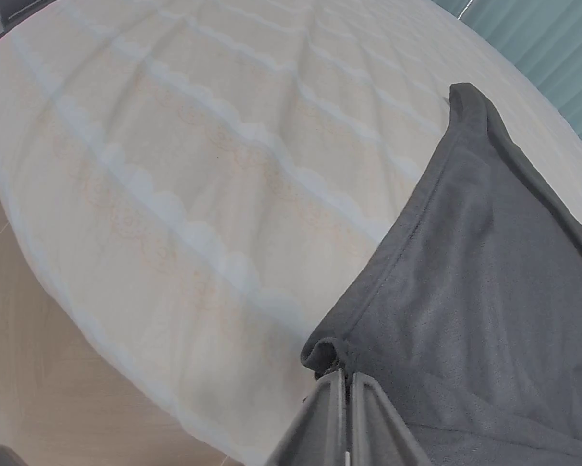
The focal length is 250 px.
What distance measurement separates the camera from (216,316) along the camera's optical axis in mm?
119

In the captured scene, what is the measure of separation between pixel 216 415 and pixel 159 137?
163 millimetres

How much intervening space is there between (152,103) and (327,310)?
0.607ft

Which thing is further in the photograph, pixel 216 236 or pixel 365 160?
pixel 365 160

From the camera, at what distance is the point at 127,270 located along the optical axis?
121 mm

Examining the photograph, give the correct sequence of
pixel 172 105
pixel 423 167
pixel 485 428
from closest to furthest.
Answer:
pixel 485 428 < pixel 172 105 < pixel 423 167

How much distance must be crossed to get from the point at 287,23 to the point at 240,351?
34.5 cm

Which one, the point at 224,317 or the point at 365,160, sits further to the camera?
the point at 365,160

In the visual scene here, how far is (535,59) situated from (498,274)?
1.604m

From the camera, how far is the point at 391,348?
115 millimetres

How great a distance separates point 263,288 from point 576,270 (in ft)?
1.247

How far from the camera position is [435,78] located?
0.291m

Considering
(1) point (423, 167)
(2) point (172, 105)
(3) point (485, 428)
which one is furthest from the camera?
(1) point (423, 167)

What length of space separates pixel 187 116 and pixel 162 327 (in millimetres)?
134

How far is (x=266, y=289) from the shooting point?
12.8cm

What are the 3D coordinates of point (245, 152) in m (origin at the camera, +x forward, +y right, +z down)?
(0.160, -0.030, -0.052)

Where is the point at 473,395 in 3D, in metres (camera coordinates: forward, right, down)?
(0.110, 0.111, 0.103)

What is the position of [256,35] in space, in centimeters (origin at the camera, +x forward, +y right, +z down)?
(23.2, -4.6, -20.9)

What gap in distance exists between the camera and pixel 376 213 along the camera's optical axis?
0.533 ft

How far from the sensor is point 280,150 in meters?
0.167

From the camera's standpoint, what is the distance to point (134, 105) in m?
0.161

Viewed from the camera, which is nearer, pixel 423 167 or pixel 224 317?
pixel 224 317

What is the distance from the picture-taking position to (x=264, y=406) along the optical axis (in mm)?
107
